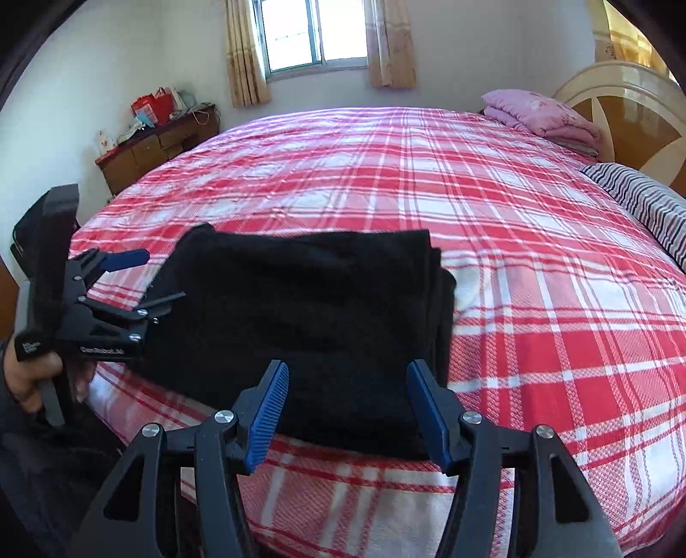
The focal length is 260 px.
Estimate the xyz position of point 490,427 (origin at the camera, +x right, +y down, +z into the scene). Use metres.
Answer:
(0.045, 0.040, 0.065)

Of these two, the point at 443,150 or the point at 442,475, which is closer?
the point at 442,475

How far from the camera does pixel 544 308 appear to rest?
156mm

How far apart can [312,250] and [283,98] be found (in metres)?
2.446

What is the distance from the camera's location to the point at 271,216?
32.4 centimetres

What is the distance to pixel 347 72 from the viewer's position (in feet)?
5.217

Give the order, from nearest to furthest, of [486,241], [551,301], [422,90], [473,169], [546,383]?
[546,383], [551,301], [486,241], [473,169], [422,90]

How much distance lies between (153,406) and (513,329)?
283 millimetres

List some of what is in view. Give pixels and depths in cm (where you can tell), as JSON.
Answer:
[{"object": "cluttered brown wooden dresser", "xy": [158, 142], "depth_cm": 142.3}, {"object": "striped pillow", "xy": [643, 210]}]

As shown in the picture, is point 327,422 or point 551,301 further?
point 551,301

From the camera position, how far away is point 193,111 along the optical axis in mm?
1665

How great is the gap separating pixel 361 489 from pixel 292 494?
3.8cm

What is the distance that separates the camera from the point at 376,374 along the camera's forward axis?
13.0 centimetres

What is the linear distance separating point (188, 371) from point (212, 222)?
0.268 m

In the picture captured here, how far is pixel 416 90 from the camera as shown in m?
1.565

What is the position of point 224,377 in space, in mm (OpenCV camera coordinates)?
(-75, 51, 149)

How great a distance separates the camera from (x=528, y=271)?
184 millimetres

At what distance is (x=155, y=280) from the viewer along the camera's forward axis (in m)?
0.224
